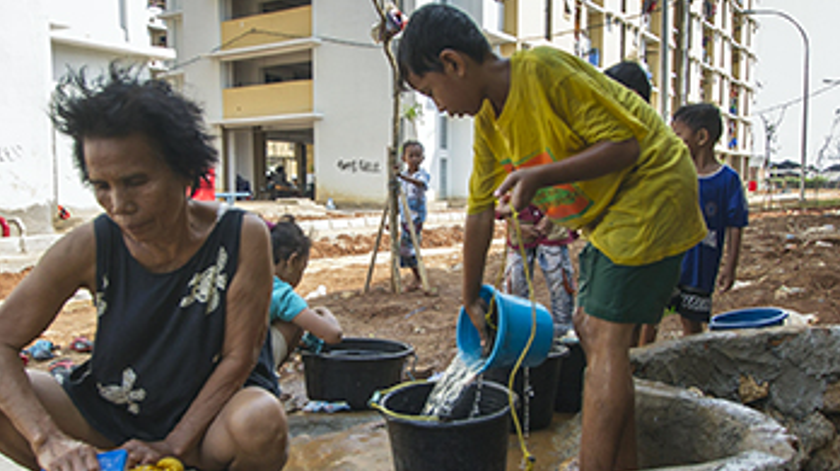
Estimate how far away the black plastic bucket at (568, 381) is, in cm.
399.2
